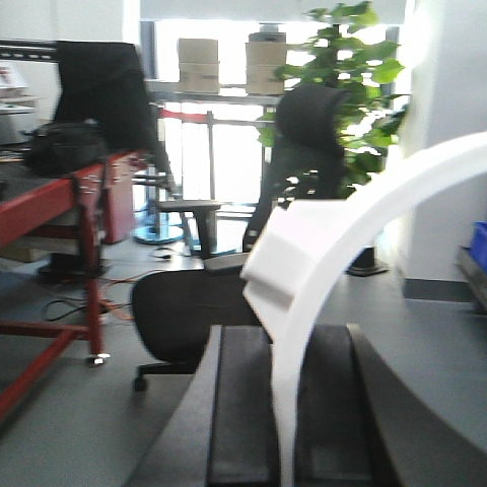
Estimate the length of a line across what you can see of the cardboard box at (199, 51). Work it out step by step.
Actual size ≈ 23.0 cm
Opposite edges: (178, 51), (217, 51)
Size in pixels = 217 − 178 = 39 px
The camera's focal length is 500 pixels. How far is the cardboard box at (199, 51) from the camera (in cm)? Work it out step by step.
Distance = focal length × actual size / size in pixels = 500 × 23.0 / 39 = 294.9 cm
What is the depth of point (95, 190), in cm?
182.2
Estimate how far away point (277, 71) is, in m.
2.762
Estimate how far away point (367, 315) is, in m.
2.384
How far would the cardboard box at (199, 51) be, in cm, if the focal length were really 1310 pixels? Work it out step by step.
Distance = focal length × actual size / size in pixels = 1310 × 23.0 / 39 = 772.6 cm
